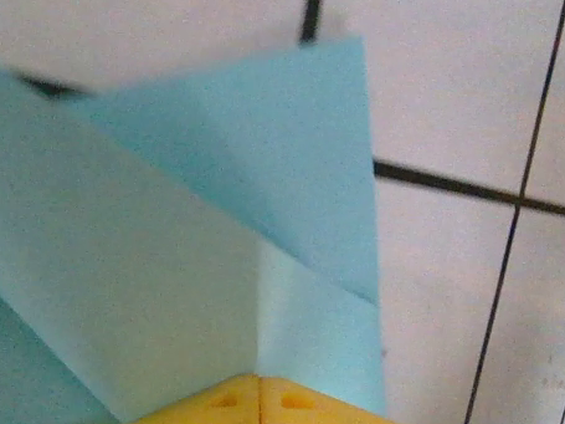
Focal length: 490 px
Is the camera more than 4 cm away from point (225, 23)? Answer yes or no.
yes

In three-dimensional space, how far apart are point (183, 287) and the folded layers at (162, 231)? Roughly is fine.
roughly 1 cm

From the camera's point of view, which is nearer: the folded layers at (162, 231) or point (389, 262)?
The folded layers at (162, 231), by the look of it.

